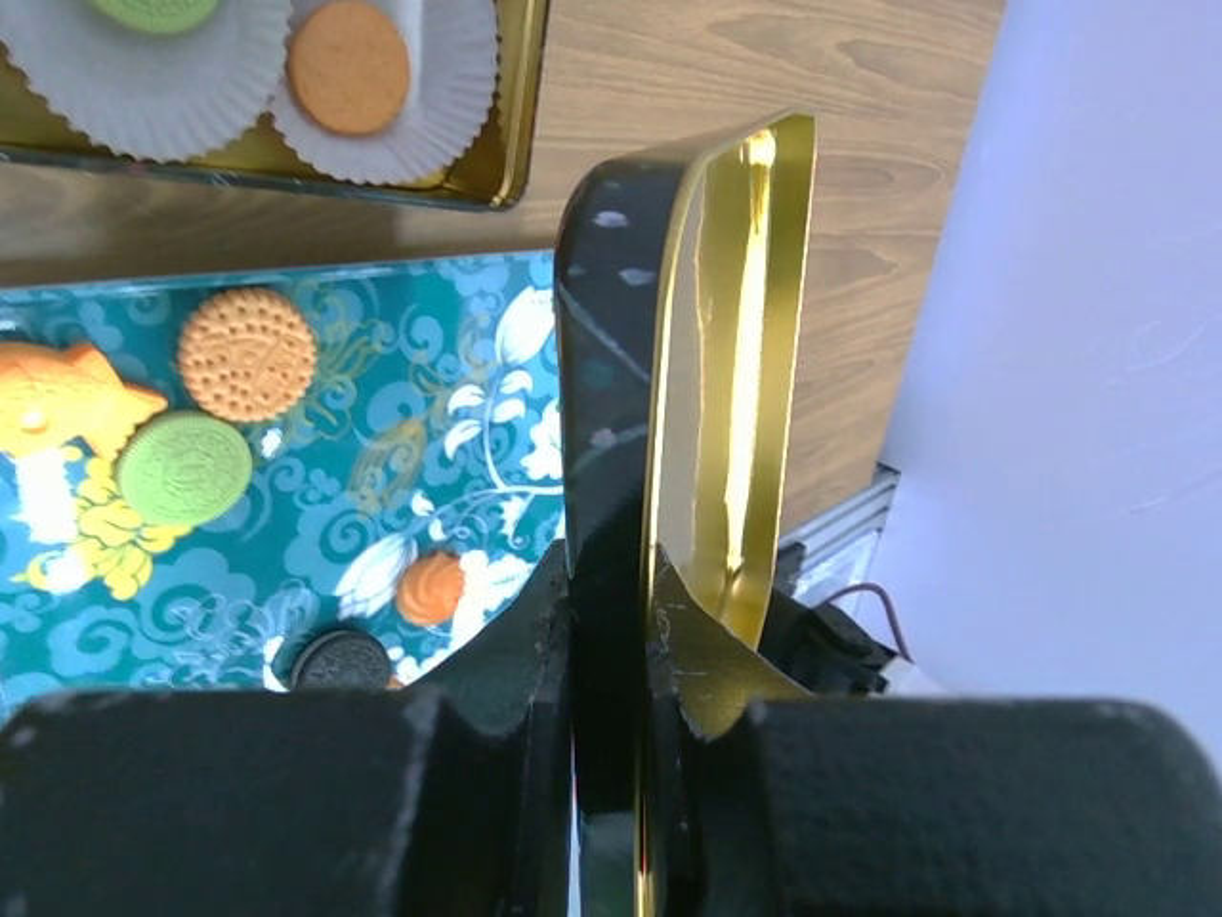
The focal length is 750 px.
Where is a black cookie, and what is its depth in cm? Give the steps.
Pixel: (346, 660)
Edges: (296, 660), (387, 658)
Span in pixels = √((387 − 296)² + (660 − 658)²) = 91 px
Physical span ≈ 4.2 cm
Distance from the camera = focal length × physical span ÷ span in pixels = 750 × 4.2 ÷ 91 = 34.6 cm
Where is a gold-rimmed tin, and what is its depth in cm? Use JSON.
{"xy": [380, 191], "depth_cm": 25.7}
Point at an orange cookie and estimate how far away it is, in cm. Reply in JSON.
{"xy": [350, 63], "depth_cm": 25.5}
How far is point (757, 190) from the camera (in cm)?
22.3
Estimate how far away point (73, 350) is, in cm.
23.0
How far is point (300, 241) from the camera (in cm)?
28.0
